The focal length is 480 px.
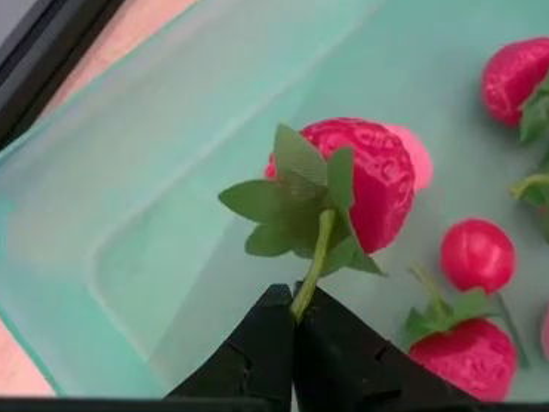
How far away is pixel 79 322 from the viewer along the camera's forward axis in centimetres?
17.9

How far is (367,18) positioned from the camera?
0.22 meters

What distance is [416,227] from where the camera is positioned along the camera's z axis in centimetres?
18.9

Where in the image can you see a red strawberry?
(361, 181)

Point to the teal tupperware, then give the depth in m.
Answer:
(141, 174), 0.198 m

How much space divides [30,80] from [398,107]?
0.16 m

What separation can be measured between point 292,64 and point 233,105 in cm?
3.3

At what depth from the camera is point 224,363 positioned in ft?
0.22

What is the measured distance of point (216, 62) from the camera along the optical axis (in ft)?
0.69

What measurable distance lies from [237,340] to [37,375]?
13.7 centimetres

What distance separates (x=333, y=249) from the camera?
10.1 cm

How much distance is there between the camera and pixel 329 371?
0.07 m

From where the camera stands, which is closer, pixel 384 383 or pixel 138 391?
pixel 384 383

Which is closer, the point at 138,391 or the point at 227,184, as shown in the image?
the point at 138,391

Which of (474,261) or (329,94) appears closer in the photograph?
(474,261)

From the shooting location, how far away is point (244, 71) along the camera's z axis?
0.697 ft

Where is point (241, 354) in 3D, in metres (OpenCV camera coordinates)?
(-0.005, 0.022, 0.069)

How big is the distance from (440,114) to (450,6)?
5.6 cm

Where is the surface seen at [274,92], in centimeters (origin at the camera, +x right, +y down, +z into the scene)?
(0.0, -4.9, 21.0)
